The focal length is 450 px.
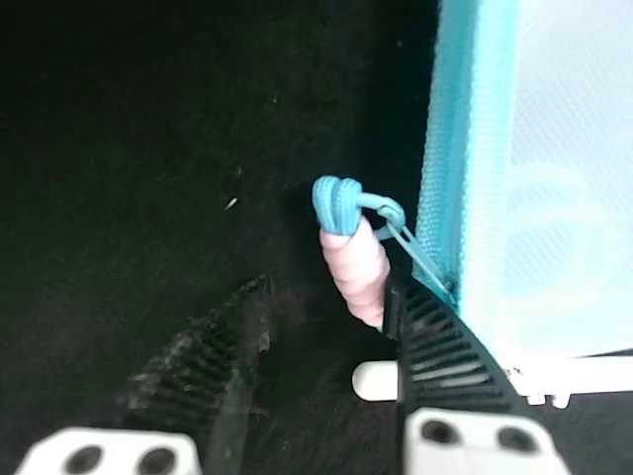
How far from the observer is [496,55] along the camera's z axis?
100mm

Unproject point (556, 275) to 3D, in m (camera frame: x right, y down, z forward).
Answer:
(0.082, 0.015, 0.150)

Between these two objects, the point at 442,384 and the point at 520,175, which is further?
the point at 520,175

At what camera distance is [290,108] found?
11.7 centimetres

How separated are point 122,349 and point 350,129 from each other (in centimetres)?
8.9

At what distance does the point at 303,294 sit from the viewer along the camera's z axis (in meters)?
0.14

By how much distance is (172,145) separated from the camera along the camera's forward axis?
11.3cm

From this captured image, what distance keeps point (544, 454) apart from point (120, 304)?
105 mm

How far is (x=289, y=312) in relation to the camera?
0.446 feet

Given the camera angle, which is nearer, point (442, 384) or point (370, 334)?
point (442, 384)

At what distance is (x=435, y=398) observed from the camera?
85 millimetres

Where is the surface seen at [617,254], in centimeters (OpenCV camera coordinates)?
(10.4, 0.8, 15.3)

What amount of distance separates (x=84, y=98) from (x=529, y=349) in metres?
0.16

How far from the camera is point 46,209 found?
0.11m

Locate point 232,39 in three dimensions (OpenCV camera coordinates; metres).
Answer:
(-0.019, -0.046, 0.109)

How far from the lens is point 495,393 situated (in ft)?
0.28

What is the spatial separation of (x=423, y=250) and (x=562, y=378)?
8.9 cm

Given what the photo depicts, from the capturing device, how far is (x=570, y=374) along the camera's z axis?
160mm

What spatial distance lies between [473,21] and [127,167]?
0.291ft
